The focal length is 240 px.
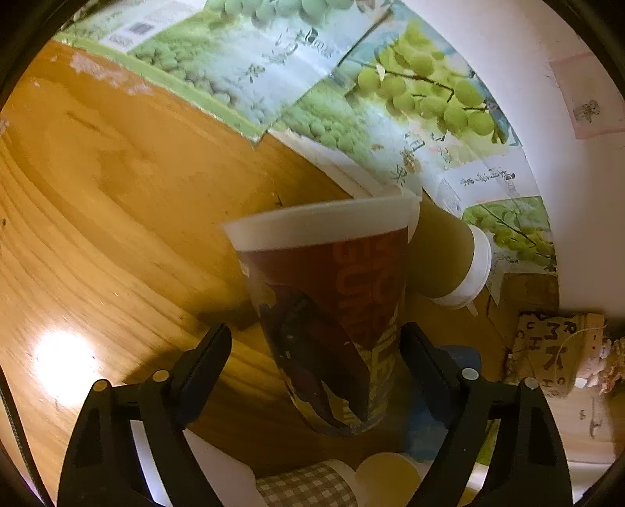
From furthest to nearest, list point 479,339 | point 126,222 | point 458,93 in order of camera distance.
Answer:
point 479,339
point 458,93
point 126,222

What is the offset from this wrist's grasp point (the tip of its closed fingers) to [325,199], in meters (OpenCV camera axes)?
(0.008, -0.077, 0.030)

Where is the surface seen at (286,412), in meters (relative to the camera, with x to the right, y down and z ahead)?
(-0.018, 0.103, 0.139)

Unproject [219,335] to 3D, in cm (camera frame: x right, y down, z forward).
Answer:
(-4.1, 3.3, 9.6)

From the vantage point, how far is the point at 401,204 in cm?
7.8

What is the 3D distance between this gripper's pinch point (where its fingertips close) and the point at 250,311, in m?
0.037

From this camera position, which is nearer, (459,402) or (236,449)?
(459,402)

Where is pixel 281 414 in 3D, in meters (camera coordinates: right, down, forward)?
(-0.021, 0.104, 0.137)

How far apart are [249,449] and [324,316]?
13.0 centimetres

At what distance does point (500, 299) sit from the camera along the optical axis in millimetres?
283

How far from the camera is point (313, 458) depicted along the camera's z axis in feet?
0.470

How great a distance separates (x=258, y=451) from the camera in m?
0.126

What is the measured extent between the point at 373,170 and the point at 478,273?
112mm

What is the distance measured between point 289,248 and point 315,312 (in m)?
0.023

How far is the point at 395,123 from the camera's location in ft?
0.622

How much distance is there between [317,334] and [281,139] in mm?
129

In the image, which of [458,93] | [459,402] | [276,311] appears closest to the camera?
[459,402]

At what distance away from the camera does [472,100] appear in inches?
4.89

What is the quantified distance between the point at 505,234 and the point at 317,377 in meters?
0.284

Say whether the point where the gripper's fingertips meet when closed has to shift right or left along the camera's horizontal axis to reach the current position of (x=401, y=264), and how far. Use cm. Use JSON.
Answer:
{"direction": "right", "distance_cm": 3.3}

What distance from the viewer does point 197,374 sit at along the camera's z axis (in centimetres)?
7.2

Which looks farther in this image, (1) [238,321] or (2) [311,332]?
(1) [238,321]

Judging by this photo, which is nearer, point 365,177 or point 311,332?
point 311,332

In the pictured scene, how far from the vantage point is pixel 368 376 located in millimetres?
89

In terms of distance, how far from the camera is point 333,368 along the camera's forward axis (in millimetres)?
85

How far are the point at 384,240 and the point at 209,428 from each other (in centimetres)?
14.9

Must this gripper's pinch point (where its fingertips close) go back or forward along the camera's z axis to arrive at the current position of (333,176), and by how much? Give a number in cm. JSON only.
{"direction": "forward", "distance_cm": 3.3}
